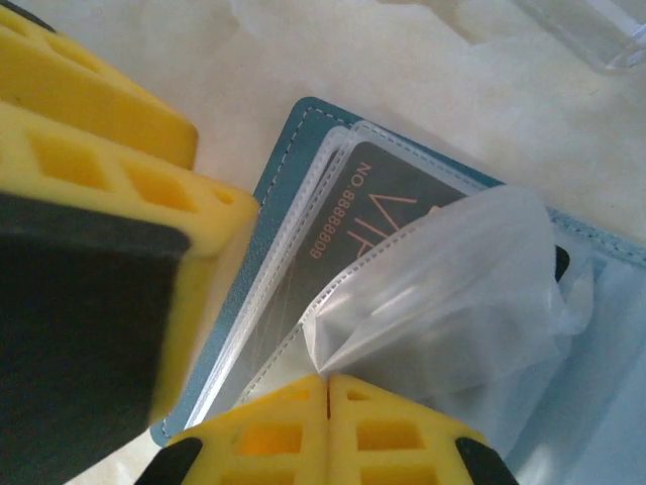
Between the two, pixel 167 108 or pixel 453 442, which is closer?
pixel 453 442

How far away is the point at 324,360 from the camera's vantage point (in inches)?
3.63

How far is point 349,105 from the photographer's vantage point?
106 millimetres

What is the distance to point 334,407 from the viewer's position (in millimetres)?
74

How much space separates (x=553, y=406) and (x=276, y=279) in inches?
2.80

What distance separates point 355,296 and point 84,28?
11.7cm

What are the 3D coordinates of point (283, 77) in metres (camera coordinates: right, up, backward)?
(-0.011, 0.047, -0.110)

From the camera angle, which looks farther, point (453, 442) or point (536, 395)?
point (536, 395)

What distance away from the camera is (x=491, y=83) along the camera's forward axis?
99mm

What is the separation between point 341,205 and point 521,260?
0.043 metres

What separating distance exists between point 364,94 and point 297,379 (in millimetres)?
75

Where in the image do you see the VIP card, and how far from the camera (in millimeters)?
(384,217), 93 millimeters

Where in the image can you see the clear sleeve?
(454, 293)

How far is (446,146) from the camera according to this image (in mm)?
101

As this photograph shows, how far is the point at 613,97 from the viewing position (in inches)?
3.71

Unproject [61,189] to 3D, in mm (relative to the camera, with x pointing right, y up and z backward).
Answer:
(-26, 6, -40)

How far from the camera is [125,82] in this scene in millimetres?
84

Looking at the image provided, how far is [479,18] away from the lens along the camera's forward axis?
0.100 metres
